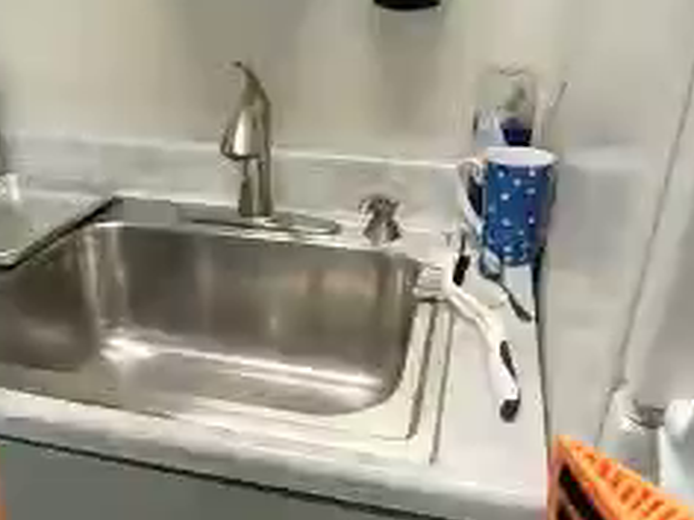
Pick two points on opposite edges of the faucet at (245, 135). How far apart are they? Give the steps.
Real size ≈ 21.1 cm
Edge pixels: (242, 62), (250, 218)
Apparent size = √((250 − 242)² + (218 − 62)²) = 156 px
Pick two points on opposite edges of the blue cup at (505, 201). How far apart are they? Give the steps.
Real size ≈ 14.1 cm
Edge pixels: (501, 262), (509, 148)
Apparent size = √((509 − 501)² + (262 − 148)²) = 114 px
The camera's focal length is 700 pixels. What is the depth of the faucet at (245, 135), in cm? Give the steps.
Distance = focal length × real size / apparent size = 700 × 21.1 / 156 = 94.7 cm
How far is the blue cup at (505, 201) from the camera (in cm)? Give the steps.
Distance = focal length × real size / apparent size = 700 × 14.1 / 114 = 86.6 cm
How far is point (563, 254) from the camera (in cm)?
67.6
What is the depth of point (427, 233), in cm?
97.4
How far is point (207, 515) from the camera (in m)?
0.622
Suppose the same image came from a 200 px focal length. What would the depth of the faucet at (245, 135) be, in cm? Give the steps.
Distance = focal length × real size / apparent size = 200 × 21.1 / 156 = 27.1 cm
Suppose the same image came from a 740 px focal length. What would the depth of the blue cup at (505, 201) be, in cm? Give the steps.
Distance = focal length × real size / apparent size = 740 × 14.1 / 114 = 91.5 cm
